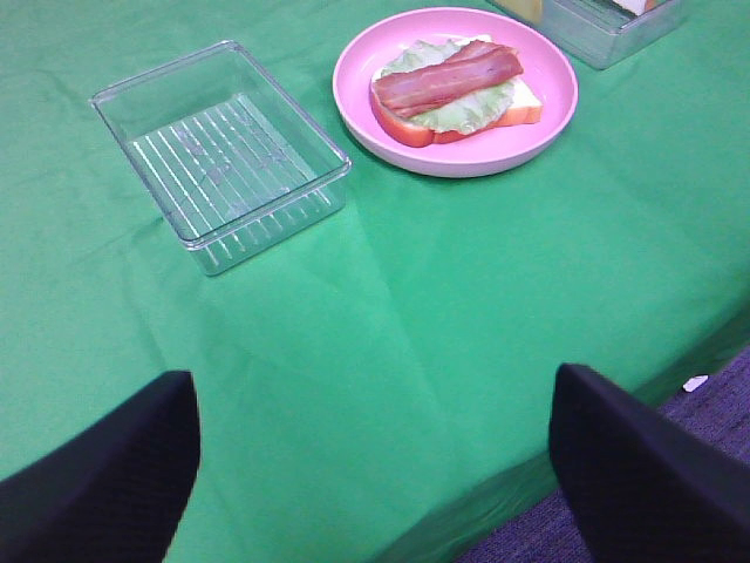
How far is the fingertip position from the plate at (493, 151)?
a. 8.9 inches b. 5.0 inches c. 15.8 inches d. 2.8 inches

c

